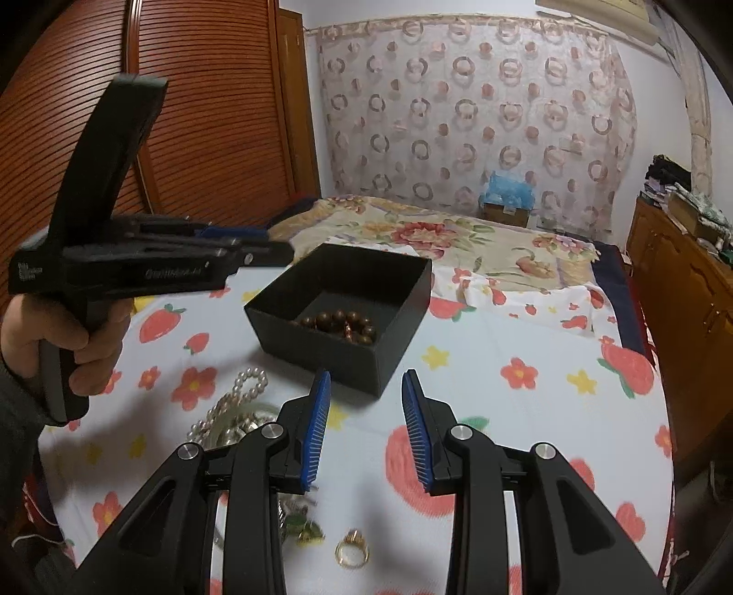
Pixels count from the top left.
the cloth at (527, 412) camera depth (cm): 18.3
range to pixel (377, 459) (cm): 17.2
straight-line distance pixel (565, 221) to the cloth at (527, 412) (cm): 193.8
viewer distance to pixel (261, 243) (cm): 16.3
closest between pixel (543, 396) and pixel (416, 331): pixel (543, 396)
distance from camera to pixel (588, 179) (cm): 125.7
